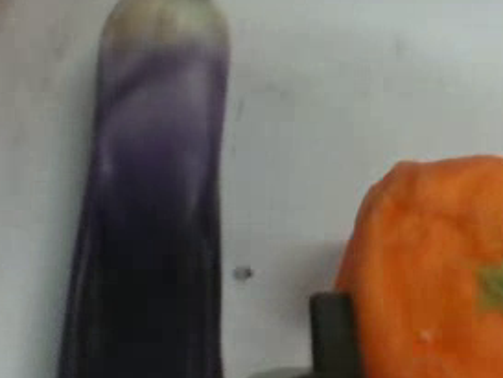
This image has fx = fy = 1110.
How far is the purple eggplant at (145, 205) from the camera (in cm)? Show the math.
Actual size ~ 3.0 cm
Edge pixels: (82, 201), (220, 210)
Apparent size = sqrt((220 - 82)**2 + (210 - 201)**2) = 138 px
Depth = focal length * actual size / apparent size = 1110 * 3.0 / 138 = 24.1 cm
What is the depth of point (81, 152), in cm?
27.2
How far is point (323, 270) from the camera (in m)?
0.26
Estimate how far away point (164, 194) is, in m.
0.24
